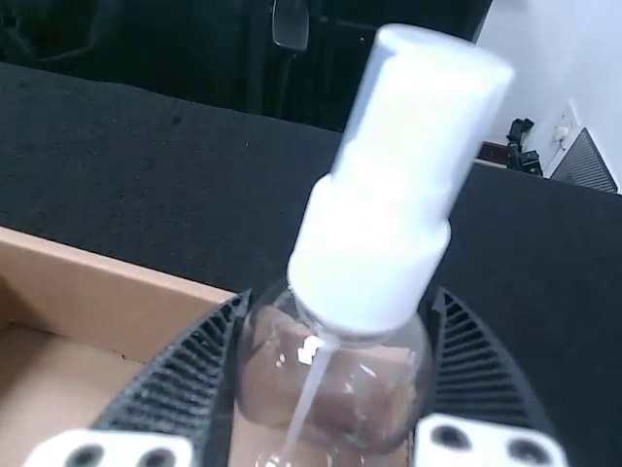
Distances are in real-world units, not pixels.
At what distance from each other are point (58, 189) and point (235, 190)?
0.095 meters

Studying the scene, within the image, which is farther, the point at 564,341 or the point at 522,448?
the point at 564,341

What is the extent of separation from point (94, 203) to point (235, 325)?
162 mm

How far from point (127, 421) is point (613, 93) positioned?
104.4 cm

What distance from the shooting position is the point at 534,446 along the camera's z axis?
0.075 meters

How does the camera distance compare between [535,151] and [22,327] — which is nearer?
[22,327]

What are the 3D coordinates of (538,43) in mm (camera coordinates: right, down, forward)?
(602, -479, 1140)

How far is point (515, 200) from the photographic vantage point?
0.875 feet

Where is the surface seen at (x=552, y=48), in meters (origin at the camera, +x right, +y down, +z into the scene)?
(0.624, -0.457, 1.117)

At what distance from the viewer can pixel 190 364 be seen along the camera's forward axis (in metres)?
0.096

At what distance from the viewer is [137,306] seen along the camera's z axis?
0.163 metres

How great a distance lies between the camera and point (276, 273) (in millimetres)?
216

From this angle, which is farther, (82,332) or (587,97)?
(587,97)

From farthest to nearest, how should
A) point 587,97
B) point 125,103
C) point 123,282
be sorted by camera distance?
point 587,97 → point 125,103 → point 123,282

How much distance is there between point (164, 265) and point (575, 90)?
43.60 inches

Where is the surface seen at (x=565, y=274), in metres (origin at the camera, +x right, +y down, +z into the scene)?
(0.134, 0.023, 0.228)

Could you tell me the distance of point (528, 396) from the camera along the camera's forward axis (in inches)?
3.43

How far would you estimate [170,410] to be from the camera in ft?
0.279

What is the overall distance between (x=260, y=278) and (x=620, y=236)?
0.208m

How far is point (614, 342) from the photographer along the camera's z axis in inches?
7.98

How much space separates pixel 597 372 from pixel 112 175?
0.261m

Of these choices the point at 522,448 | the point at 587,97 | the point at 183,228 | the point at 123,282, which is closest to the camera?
the point at 522,448

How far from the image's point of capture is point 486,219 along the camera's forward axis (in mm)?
251
